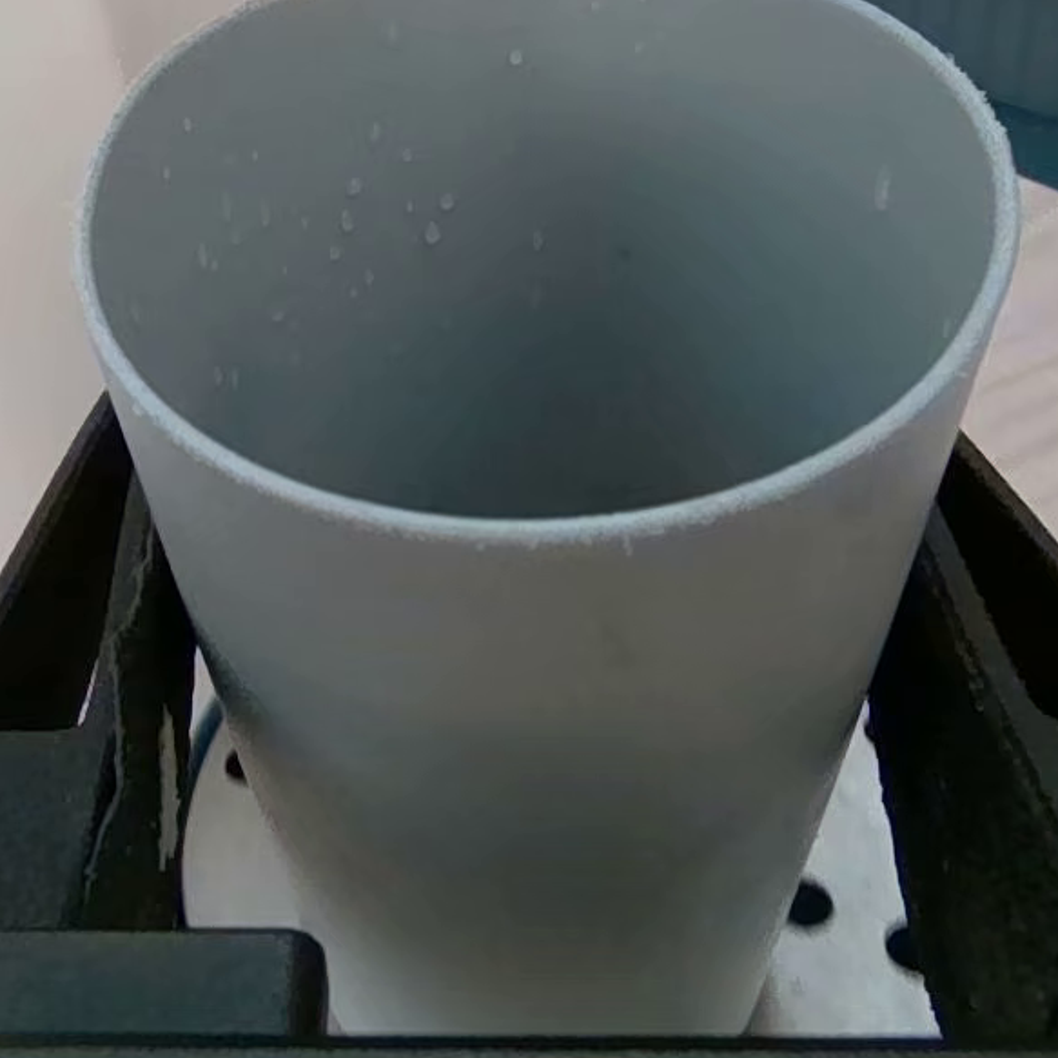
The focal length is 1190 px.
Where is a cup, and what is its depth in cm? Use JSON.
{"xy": [539, 483], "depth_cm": 15.0}
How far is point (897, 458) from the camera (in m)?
0.069
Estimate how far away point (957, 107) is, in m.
0.083
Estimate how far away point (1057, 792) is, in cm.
7.1
